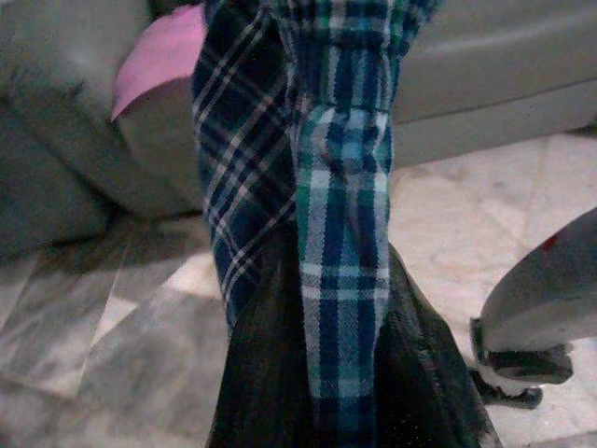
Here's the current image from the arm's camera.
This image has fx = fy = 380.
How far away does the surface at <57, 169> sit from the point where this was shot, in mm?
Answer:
849
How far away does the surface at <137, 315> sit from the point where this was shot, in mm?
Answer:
917
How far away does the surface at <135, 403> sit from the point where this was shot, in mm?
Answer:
797
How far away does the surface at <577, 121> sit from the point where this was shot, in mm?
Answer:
934
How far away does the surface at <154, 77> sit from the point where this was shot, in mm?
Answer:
695
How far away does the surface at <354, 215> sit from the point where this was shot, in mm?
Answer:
61
